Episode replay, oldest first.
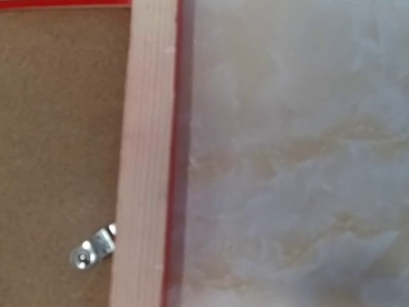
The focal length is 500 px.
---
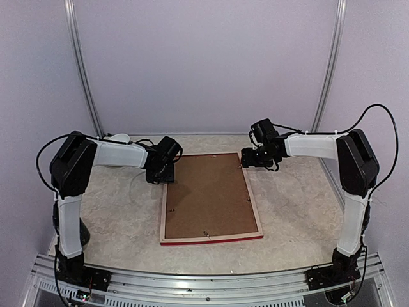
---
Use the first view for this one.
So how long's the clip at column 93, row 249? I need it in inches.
0.7 inches.
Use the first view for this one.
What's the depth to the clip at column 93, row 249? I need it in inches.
6.4 inches.
